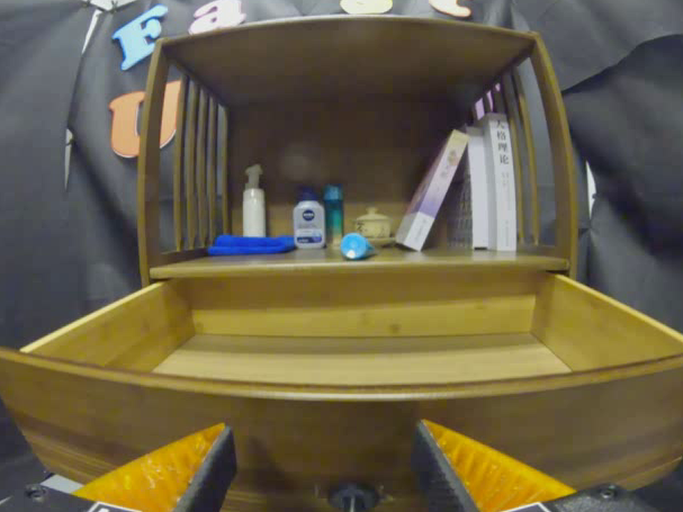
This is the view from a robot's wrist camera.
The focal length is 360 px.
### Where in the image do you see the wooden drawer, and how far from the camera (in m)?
x=107, y=416, 0.139 m

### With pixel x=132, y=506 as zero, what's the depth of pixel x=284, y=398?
0.069 m

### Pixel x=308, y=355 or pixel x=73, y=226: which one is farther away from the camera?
pixel x=73, y=226

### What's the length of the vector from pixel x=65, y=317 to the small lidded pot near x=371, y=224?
1.093 m

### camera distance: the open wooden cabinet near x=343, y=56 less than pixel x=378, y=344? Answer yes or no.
no

